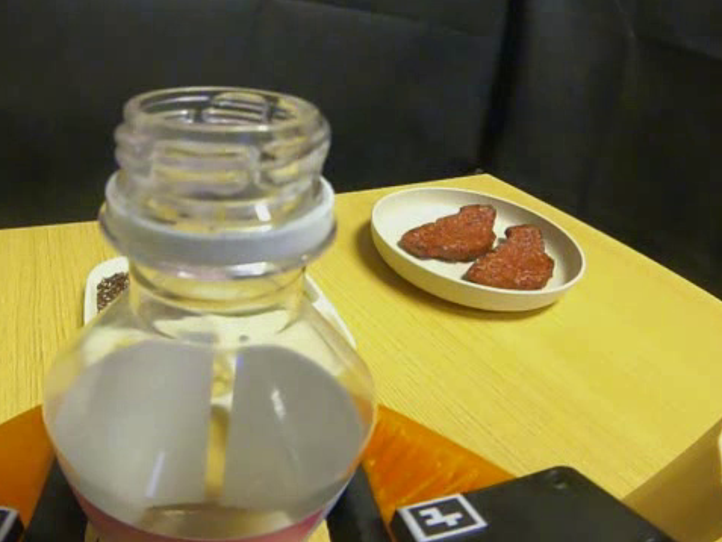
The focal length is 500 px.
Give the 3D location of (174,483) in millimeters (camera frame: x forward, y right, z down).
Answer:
(81, -31, 47)

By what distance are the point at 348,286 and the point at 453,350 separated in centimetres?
10.4

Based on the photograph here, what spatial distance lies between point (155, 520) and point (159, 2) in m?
0.520

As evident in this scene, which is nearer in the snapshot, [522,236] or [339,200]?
[522,236]

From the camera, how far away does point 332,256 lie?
43.0cm

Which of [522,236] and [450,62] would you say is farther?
[450,62]

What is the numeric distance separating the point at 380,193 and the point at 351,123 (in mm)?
180

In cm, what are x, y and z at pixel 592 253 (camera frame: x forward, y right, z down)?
(51.3, 26.1, -1.0)

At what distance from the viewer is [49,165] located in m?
0.420

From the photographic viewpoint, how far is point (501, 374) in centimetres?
32.0

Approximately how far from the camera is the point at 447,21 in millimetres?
735

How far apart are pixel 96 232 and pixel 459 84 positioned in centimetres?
70.4

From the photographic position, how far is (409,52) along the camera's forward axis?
2.306ft

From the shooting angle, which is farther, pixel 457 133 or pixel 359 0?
pixel 457 133

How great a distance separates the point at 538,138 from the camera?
0.950 meters

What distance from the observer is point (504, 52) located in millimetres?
911

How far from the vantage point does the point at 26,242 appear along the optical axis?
33.5 centimetres

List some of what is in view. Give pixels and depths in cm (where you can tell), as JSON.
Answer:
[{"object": "white plate", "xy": [479, 246], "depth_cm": 44.1}, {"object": "wooden table", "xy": [595, 365], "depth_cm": 34.0}, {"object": "small dish", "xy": [108, 286]}, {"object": "orange mat", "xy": [445, 473], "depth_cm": 11.0}]
